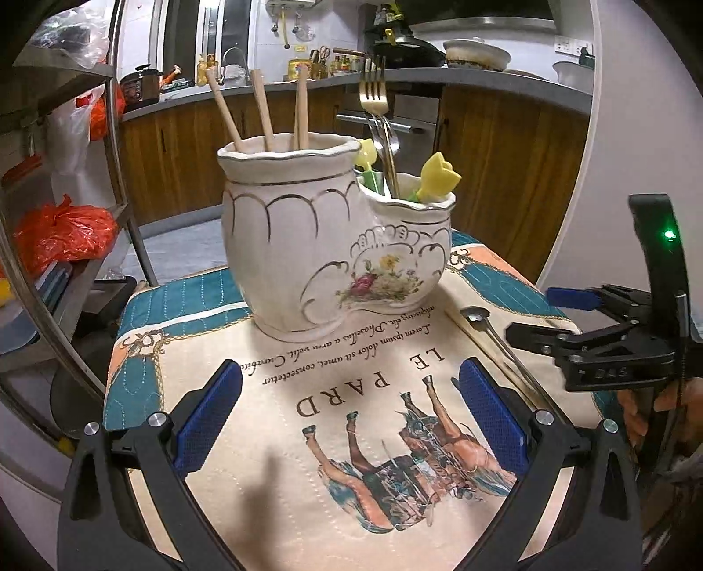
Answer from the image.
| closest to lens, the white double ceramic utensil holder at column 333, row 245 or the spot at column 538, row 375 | The white double ceramic utensil holder at column 333, row 245. |
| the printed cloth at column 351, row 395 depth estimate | 16.0 centimetres. |
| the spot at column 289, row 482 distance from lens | 11.4 centimetres. |
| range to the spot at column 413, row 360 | 18.5 centimetres. |
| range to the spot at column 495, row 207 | 52.1 centimetres. |
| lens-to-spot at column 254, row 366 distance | 17.1 centimetres. |
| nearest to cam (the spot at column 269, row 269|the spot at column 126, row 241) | The spot at column 269, row 269. |
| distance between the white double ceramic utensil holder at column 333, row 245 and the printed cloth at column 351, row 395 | 9.2 centimetres. |
